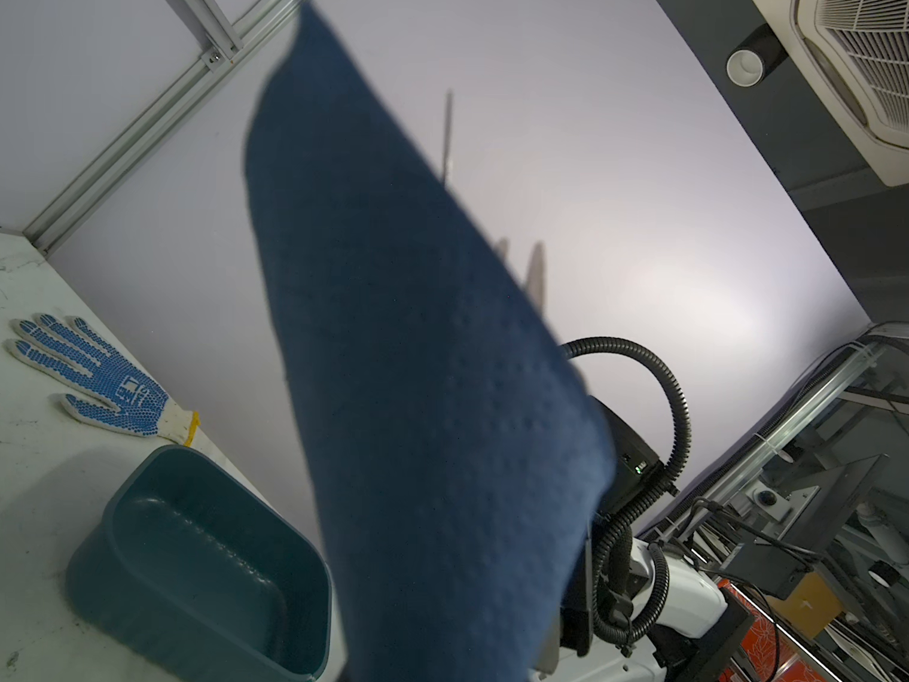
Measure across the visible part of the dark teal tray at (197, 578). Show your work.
True size ~ 23.9 cm
Opposite edges: (104, 510), (326, 660)
Size in pixels = sqrt((326 - 104)**2 + (660 - 510)**2) = 268 px
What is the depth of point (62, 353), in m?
0.468
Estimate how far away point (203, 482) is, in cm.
44.8
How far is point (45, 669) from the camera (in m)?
0.279
